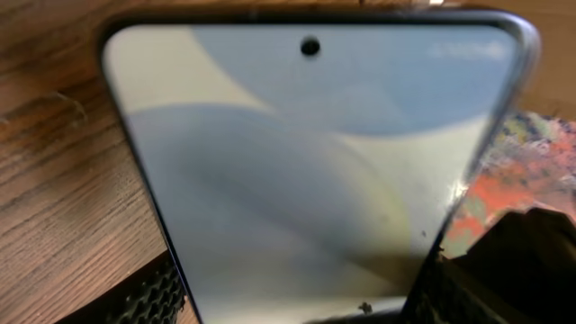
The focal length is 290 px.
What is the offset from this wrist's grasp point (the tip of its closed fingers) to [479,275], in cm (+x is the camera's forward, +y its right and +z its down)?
(2.1, 7.7, 1.2)

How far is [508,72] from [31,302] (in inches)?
7.65

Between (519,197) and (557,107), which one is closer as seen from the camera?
(557,107)

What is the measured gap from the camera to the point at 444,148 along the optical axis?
0.06 meters

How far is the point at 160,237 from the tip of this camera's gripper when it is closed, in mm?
115

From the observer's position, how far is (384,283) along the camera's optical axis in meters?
0.08

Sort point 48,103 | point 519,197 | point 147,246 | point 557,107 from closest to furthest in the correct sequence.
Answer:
point 48,103
point 147,246
point 557,107
point 519,197

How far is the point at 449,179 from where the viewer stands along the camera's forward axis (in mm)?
65

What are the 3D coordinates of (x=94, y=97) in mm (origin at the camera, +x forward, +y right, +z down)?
(124, -83, -28)

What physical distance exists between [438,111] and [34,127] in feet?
0.45

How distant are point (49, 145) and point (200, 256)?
0.288 feet

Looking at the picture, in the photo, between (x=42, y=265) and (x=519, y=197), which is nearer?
(x=42, y=265)

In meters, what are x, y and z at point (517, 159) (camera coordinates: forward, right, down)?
(0.796, 0.628, -0.008)

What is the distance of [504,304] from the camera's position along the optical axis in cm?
6.1

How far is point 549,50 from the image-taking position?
59.5 centimetres

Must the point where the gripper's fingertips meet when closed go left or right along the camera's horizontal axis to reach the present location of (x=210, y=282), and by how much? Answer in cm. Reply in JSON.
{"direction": "left", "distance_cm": 2.2}

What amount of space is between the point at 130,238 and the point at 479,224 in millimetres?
1136

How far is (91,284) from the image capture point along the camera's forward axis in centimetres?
15.3

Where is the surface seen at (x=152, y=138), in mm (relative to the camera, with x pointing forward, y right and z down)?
(59, -28, -5)

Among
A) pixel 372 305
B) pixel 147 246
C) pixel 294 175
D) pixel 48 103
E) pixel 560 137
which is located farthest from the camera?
pixel 560 137

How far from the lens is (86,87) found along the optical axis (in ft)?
0.39

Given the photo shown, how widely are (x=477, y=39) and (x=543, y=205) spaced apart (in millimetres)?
1049

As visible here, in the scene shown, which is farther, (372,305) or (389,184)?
(372,305)

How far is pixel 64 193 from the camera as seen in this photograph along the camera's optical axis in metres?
0.13

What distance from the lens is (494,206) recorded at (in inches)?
36.39

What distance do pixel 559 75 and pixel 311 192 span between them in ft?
2.65

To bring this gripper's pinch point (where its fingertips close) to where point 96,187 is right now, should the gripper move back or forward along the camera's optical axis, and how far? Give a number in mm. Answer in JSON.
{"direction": "forward", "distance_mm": 42}
